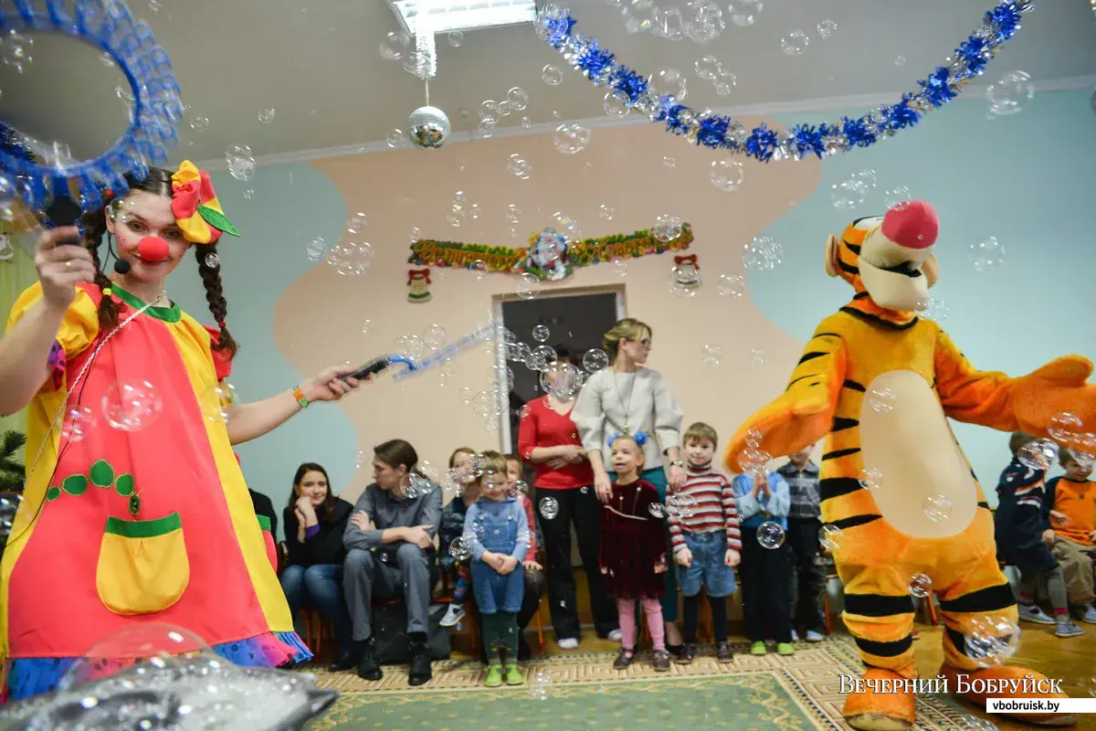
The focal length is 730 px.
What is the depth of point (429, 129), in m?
2.71
